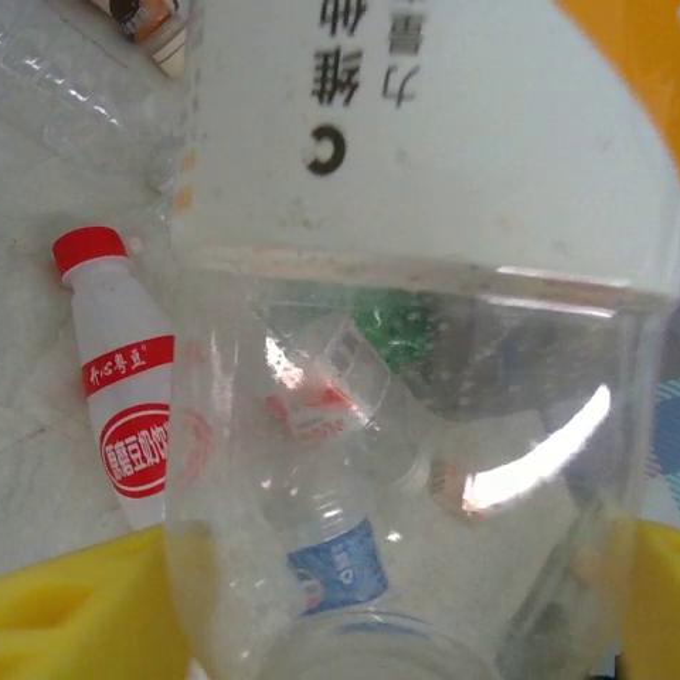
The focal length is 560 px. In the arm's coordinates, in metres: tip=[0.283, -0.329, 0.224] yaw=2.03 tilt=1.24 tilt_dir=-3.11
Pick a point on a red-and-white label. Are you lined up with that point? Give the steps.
Red-and-white label: pixel (135, 435)
Spot straight below the gripper: (407, 552)
Gap right in the image ≈ 0.016 m, ignoring height (the point only appears left of the landing spot because of the viewpoint)
Gap up in the image ≈ 0.071 m
Image right, in the arm's axes = (cos(yaw), sin(yaw)) = (cos(2.03), sin(2.03)) = (-0.443, 0.896)
Image up, in the arm's axes = (-sin(yaw), cos(yaw)) = (-0.896, -0.443)
Move = gap right * image right + gap up * image up = 0.016 * (-0.443, 0.896) + 0.071 * (-0.896, -0.443) = (-0.071, -0.017) m
Target = tip + move = (0.283, -0.329) + (-0.071, -0.017) = (0.212, -0.346) m
Length of the move = sqrt((-0.071)^2 + (-0.017)^2) = 0.073 m
Lined up (within 0.02 m)? 0.073 >= 0.02, so no
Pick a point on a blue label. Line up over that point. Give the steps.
Blue label: pixel (340, 573)
Spot straight below the gripper: (407, 552)
Gap right in the image ≈ -0.020 m
Gap up in the image ≈ -0.007 m
Image right, in the arm's axes = (cos(yaw), sin(yaw)) = (cos(2.03), sin(2.03)) = (-0.443, 0.896)
Image up, in the arm's axes = (-sin(yaw), cos(yaw)) = (-0.896, -0.443)
Move = gap right * image right + gap up * image up = -0.020 * (-0.443, 0.896) + (-0.007) * (-0.896, -0.443) = (0.015, -0.015) m
Target = tip + move = (0.283, -0.329) + (0.015, -0.015) = (0.298, -0.344) m
Length of the move = sqrt(0.015^2 + (-0.015)^2) = 0.021 m
Lined up already (within 0.02 m)? 0.021 >= 0.02, so no
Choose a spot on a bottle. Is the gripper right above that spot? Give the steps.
Bottle: pixel (31, 70)
Spot straight below the gripper: (407, 552)
Gap right in the image ≈ -0.074 m
Gap up in the image ≈ 0.253 m
Image right, in the arm's axes = (cos(yaw), sin(yaw)) = (cos(2.03), sin(2.03)) = (-0.443, 0.896)
Image up, in the arm's axes = (-sin(yaw), cos(yaw)) = (-0.896, -0.443)
Move = gap right * image right + gap up * image up = -0.074 * (-0.443, 0.896) + 0.253 * (-0.896, -0.443) = (-0.194, -0.178) m
Target = tip + move = (0.283, -0.329) + (-0.194, -0.178) = (0.089, -0.507) m
Length of the move = sqrt((-0.194)^2 + (-0.178)^2) = 0.263 m
Lined up (within 0.02 m)? 0.263 >= 0.02, so no
